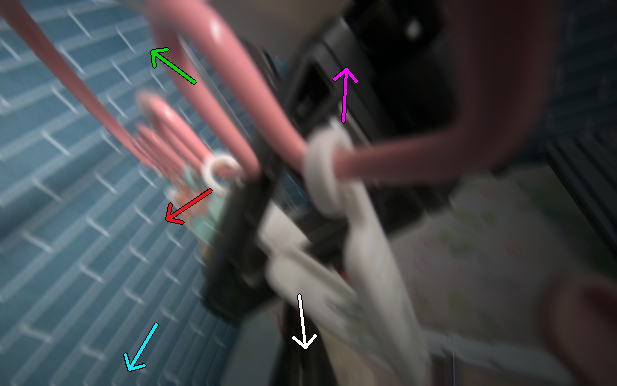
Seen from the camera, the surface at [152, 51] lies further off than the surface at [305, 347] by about 43.6 cm.
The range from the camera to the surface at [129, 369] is 38.6 cm.
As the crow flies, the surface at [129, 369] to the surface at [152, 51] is 63.1 cm.
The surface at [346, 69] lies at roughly 6.9 cm from the camera.
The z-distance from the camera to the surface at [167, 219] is 48.8 cm.
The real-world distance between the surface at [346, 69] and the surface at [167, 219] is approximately 52.9 cm.
